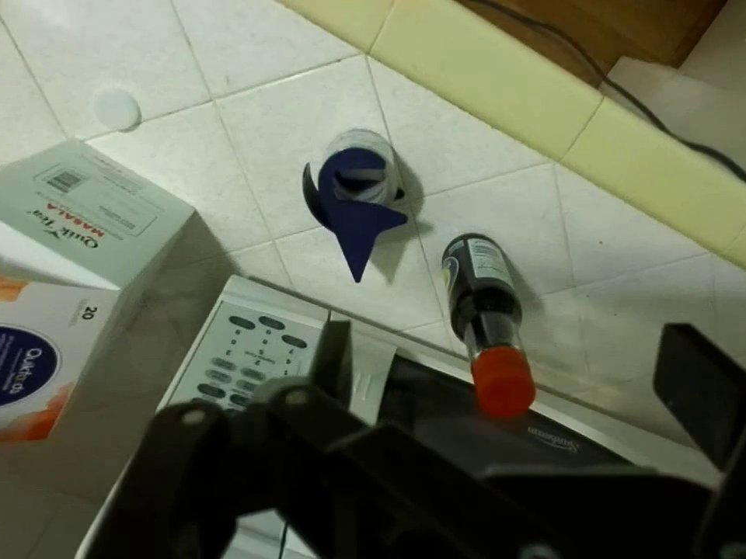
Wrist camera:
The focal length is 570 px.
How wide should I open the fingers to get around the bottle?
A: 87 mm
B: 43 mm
B: 43 mm
